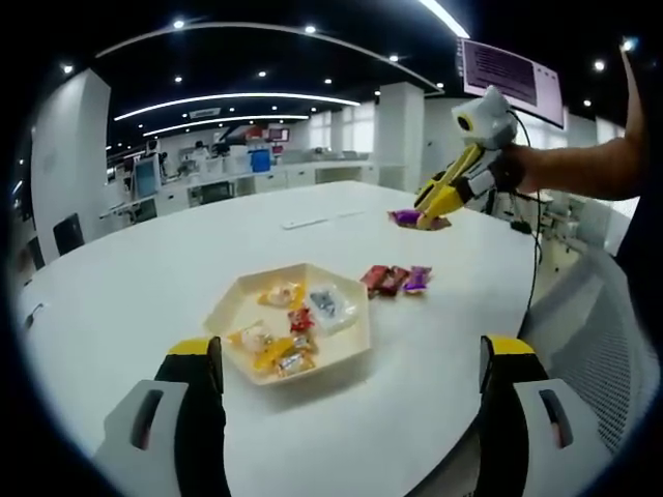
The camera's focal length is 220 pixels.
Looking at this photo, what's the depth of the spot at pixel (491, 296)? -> 32.2 cm
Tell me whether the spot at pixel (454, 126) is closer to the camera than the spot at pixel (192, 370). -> nope
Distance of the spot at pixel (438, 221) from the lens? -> 26.0 cm
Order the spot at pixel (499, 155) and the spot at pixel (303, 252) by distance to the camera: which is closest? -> the spot at pixel (499, 155)
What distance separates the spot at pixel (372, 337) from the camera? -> 26.0 cm
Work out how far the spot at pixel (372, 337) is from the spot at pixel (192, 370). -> 22.9 cm
